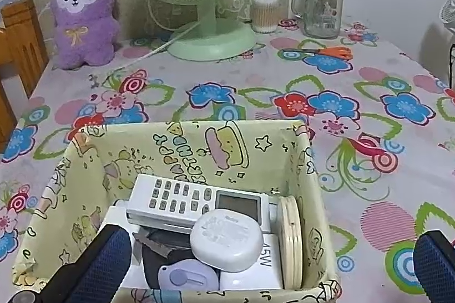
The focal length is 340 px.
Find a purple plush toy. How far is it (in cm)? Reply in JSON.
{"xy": [82, 9], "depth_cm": 52.0}
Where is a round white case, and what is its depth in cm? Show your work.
Location: (224, 239)
Endpoints: (193, 226), (260, 254)
Apparent size = sqrt((260 - 193)^2 + (254 - 226)^2) = 73 px
Physical size: about 5.2 cm
Distance from the camera = focal length * physical size / apparent size = 340 * 5.2 / 73 = 24.2 cm
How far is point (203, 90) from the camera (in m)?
0.494
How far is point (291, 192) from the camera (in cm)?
27.0
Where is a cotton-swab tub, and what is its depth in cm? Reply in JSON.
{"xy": [264, 13], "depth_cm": 66.9}
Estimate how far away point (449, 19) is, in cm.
75.0
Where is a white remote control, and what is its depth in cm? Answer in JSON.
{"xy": [177, 203], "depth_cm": 27.1}
